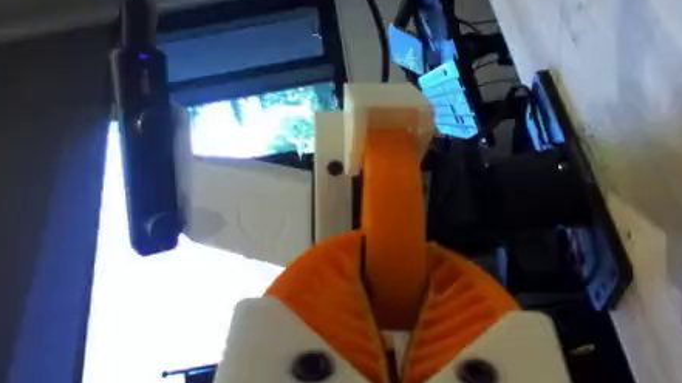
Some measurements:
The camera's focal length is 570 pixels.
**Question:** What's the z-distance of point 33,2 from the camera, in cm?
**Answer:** The depth is 232.9 centimeters.

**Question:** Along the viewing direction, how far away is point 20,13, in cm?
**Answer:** 236.4 centimeters from the camera.

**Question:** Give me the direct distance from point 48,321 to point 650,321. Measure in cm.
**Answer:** About 192.2 centimeters, straight-line.

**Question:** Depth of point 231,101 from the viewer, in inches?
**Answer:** Somewhere near 100.4 inches.

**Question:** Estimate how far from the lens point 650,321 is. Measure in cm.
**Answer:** 36.0 centimeters from the camera.

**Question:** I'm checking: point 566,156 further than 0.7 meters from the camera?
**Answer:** no

